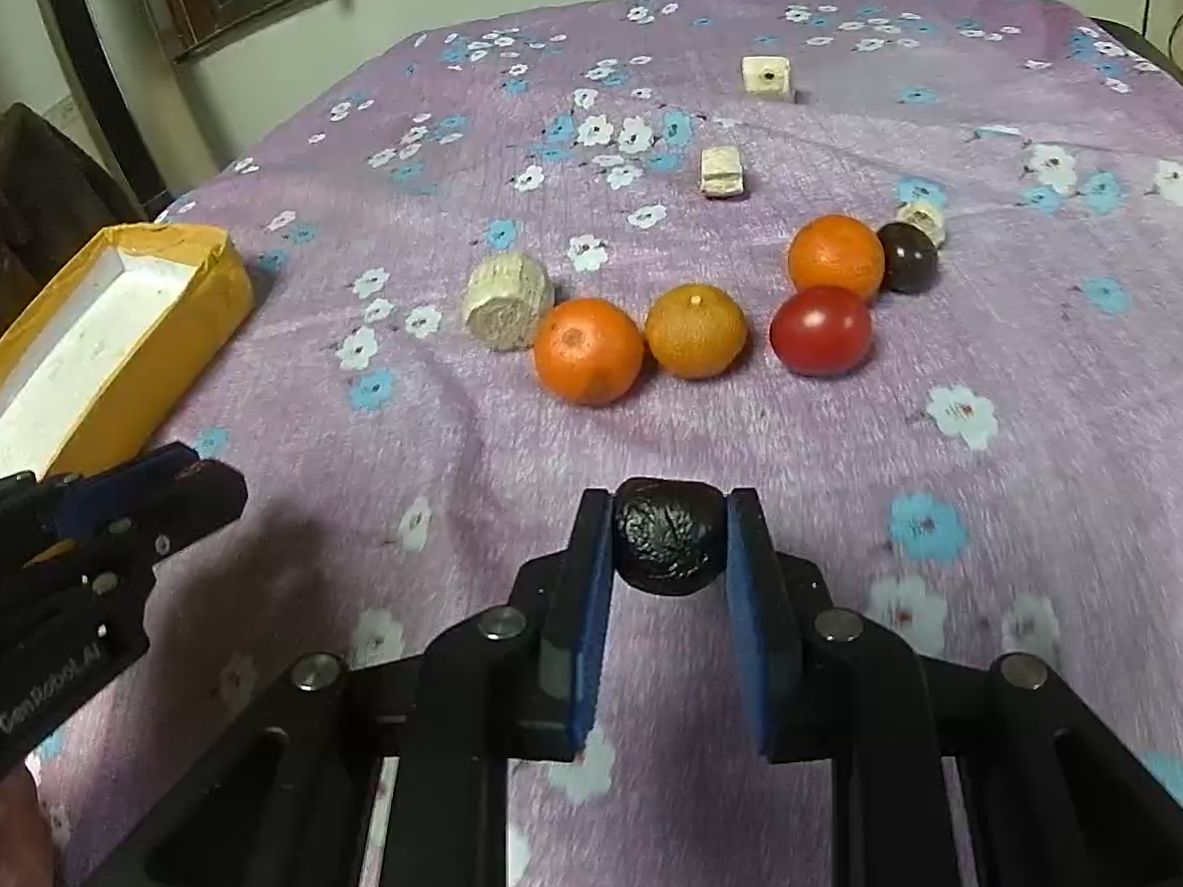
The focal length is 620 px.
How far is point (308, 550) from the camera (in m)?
0.166
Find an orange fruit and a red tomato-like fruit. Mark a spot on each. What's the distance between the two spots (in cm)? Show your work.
Orange fruit: at (696, 329), depth ≈ 18.2 cm
Red tomato-like fruit: at (818, 329), depth ≈ 17.6 cm
Difference across the image ≈ 3.5 cm
Depth difference = 18.2 - 17.6 = 0.6 cm
Distance = √(difference across the image² + depth difference²) = √(3.5² + 0.6²) = 3.6 cm
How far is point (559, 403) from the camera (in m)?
0.194
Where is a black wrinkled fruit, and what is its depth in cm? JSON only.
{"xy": [668, 527], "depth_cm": 10.4}
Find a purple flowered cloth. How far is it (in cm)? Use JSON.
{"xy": [1156, 446], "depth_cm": 14.3}
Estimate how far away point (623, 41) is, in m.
0.475
